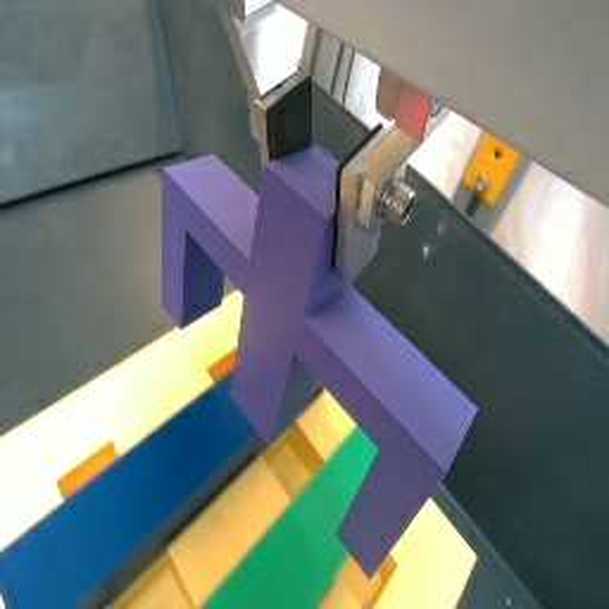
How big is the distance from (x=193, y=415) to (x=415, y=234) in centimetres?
21.2

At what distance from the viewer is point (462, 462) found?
0.317 meters

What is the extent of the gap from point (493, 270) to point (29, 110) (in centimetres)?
46.2

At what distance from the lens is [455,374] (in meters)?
0.312

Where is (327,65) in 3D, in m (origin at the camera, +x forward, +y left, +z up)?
(0.396, -0.031, 0.192)

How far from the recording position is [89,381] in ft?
0.987

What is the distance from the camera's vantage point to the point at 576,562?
0.272 m

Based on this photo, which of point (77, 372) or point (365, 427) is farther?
point (77, 372)

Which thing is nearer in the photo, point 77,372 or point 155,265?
point 77,372

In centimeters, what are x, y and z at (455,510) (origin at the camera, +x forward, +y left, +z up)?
(31.9, -13.7, -13.4)

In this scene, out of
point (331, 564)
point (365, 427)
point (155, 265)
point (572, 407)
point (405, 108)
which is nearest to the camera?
point (405, 108)

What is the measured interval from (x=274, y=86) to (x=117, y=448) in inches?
7.41

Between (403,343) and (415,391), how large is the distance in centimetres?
1.8

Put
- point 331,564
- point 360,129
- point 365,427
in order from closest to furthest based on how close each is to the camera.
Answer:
point 365,427
point 331,564
point 360,129

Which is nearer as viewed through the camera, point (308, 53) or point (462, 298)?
point (462, 298)

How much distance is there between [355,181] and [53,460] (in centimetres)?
21.3

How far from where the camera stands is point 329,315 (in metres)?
0.147

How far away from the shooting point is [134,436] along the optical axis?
0.763ft

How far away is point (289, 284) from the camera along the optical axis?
0.469ft

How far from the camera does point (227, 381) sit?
0.238 metres

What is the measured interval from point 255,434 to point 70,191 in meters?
0.329

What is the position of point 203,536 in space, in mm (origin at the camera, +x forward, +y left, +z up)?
(212, 54, -100)

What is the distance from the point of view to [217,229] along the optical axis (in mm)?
164
